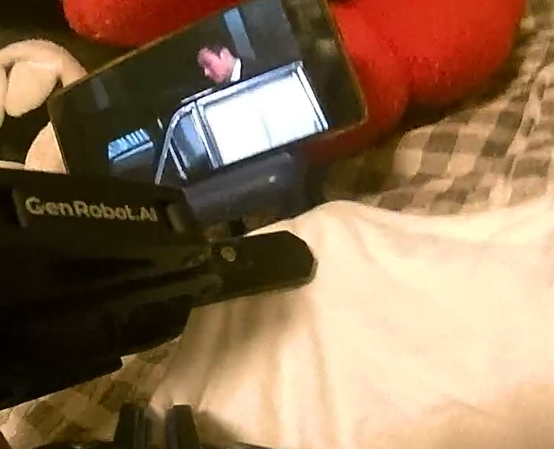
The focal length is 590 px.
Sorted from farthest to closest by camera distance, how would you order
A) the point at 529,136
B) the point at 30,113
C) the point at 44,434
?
the point at 30,113 → the point at 529,136 → the point at 44,434

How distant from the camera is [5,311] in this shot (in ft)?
0.38

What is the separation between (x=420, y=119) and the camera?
0.36 meters

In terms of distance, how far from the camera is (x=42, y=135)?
0.41 m

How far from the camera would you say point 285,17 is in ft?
0.87

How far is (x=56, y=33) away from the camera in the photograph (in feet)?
1.76

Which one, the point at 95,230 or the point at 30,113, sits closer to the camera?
the point at 95,230

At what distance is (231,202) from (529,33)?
0.34 meters

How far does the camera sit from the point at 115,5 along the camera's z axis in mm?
357

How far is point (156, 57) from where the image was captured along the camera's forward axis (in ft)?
0.94

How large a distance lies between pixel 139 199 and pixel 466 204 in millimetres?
182

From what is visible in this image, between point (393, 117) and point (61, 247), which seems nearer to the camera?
point (61, 247)

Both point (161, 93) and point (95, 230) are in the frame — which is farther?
point (161, 93)

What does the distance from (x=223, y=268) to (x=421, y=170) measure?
0.20m

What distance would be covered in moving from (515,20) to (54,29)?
0.43 meters

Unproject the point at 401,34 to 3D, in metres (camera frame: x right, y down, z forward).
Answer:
(0.080, -0.116, 0.345)

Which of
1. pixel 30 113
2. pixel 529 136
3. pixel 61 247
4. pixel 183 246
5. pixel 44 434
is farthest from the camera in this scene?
pixel 30 113

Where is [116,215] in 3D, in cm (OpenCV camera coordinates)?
(-3.4, -0.2, 12.3)

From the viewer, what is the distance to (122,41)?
391mm

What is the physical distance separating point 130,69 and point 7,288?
20.7 cm

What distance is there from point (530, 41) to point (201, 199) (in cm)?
32.3

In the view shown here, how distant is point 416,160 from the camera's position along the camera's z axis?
33.1 centimetres

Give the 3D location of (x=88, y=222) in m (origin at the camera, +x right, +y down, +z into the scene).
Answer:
(-0.038, -0.001, 0.115)
